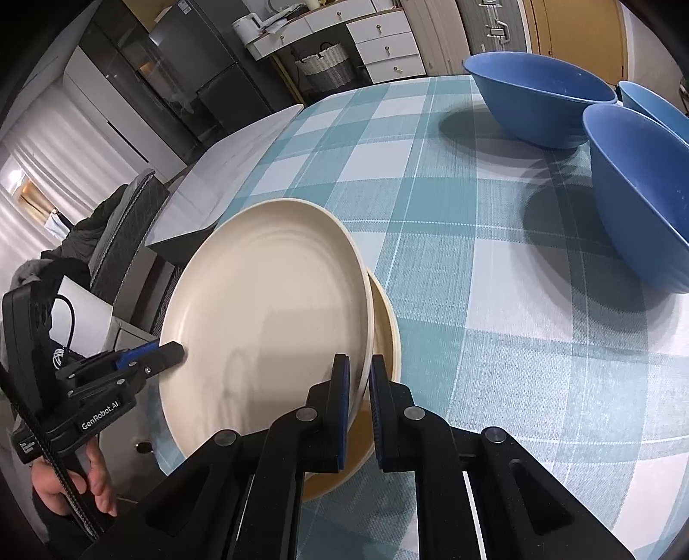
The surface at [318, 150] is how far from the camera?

About 32.7 cm

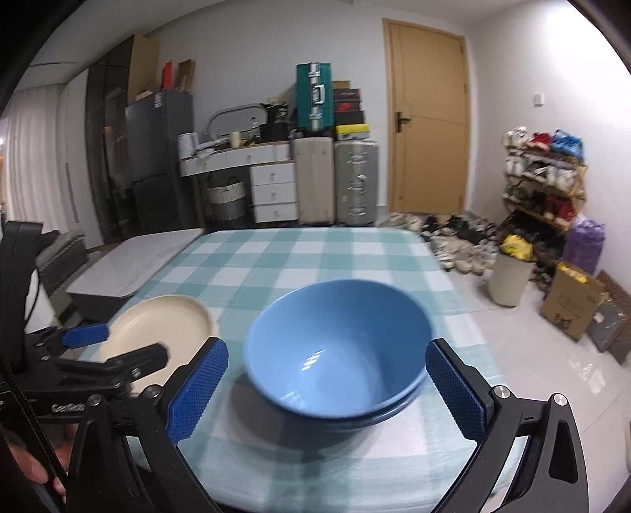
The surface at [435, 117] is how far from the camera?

About 186.6 cm

